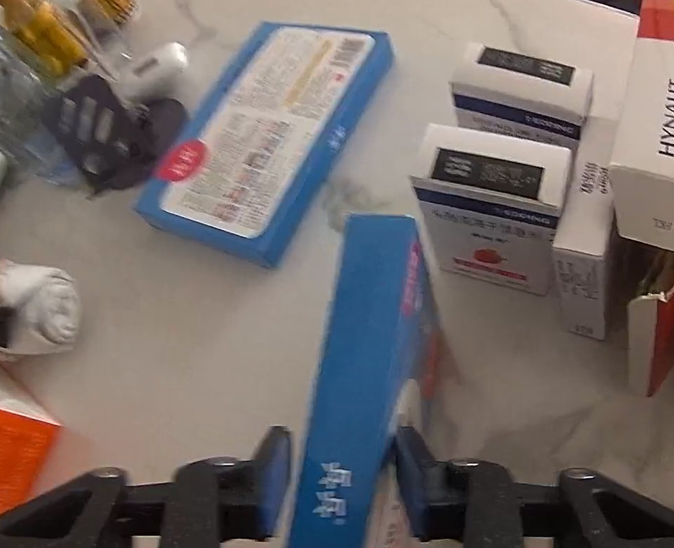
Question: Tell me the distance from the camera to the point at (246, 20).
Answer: 40.8 cm.

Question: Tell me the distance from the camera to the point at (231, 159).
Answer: 30.7 cm.

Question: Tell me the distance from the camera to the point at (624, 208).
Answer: 16.0 cm.

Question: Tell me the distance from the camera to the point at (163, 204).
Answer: 30.9 cm.

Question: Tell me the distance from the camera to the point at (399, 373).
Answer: 13.1 cm.

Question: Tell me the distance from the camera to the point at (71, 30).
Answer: 41.0 cm.

